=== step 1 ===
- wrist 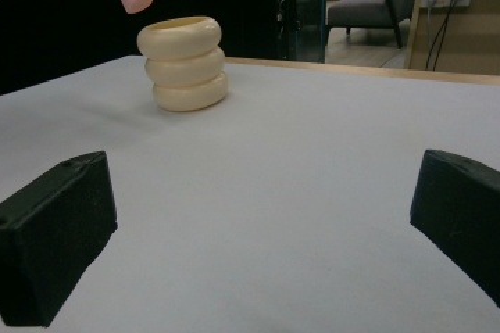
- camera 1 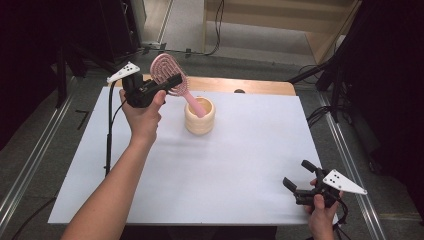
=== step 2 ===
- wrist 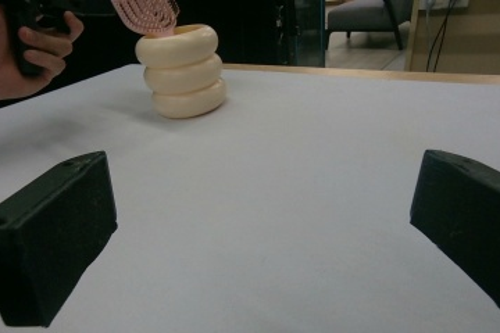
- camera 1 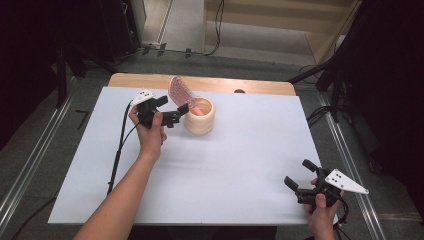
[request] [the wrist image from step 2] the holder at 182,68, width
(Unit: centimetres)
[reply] ~9.7 centimetres
